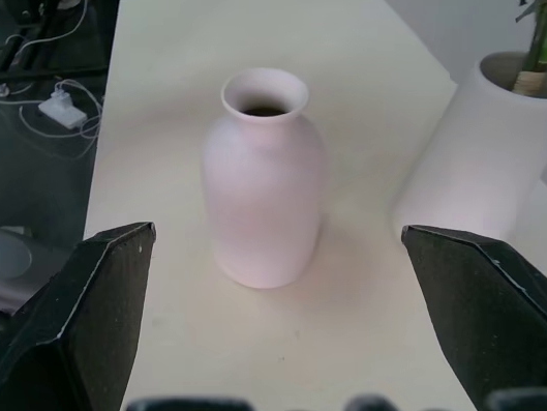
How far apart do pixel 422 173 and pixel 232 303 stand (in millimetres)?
158

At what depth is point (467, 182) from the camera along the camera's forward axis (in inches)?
10.20

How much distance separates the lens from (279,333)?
27.5cm

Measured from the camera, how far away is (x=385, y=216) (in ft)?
1.128

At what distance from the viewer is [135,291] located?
0.088 m

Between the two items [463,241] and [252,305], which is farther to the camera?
[252,305]

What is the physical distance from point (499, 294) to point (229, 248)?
0.210 metres

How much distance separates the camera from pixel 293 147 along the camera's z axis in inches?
8.58

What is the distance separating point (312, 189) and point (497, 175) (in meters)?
0.113

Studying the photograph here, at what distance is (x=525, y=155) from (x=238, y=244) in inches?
6.98

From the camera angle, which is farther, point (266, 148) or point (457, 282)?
point (266, 148)

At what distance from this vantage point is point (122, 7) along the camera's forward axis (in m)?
0.583

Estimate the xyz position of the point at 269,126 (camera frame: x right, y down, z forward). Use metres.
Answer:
(-0.002, -0.040, 0.208)

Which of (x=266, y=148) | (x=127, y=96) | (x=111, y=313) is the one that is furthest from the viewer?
(x=127, y=96)

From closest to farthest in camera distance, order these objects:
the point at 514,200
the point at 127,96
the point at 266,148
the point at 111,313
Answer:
the point at 111,313, the point at 266,148, the point at 514,200, the point at 127,96

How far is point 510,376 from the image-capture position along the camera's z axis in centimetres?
7.0

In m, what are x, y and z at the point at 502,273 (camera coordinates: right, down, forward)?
(0.038, 0.011, 0.071)

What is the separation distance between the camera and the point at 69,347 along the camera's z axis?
0.184 feet

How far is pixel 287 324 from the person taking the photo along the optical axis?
279mm

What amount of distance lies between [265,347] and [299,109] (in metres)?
0.155

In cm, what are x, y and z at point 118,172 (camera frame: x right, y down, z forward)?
(-14.1, -3.0, 36.2)

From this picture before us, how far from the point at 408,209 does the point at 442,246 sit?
8.60 inches

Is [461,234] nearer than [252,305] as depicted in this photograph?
Yes
